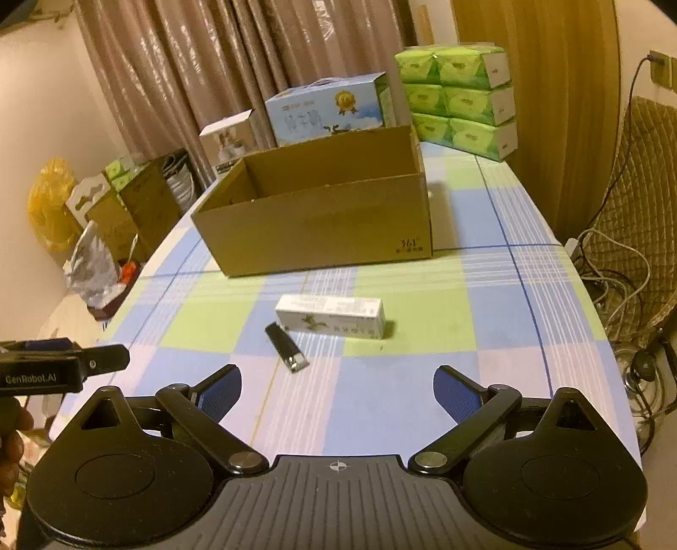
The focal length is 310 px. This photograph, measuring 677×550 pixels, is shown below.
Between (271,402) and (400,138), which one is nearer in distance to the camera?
(271,402)

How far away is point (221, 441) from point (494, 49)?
0.698 metres

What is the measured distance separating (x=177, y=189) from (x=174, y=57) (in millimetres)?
775

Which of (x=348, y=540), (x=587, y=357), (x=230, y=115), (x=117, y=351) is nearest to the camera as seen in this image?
(x=348, y=540)

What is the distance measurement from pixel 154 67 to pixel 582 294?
6.651 feet

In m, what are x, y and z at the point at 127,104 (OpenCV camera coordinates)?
(-1.329, -1.195, 1.409)

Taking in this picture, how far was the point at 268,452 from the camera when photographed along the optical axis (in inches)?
10.96

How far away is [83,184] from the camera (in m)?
1.175

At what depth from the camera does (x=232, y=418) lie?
0.315m

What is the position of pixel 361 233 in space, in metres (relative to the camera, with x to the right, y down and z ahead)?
(0.032, -0.077, 0.406)

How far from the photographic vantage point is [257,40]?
1.133 meters

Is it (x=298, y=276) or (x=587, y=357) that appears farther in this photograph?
(x=298, y=276)

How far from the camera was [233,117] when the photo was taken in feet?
2.212

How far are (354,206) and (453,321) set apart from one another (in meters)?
0.180

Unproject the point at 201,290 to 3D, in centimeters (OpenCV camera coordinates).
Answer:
(-23.2, -0.5, 50.6)

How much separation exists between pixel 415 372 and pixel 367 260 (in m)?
0.187

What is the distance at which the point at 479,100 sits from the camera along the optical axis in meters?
0.505

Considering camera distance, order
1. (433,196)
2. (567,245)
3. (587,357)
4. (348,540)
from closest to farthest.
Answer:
(348,540) < (587,357) < (433,196) < (567,245)

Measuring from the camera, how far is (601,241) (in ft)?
2.235

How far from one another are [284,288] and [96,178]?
1580 millimetres

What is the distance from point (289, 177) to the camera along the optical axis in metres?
0.583

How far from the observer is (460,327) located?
0.332 m

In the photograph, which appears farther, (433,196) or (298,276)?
(433,196)
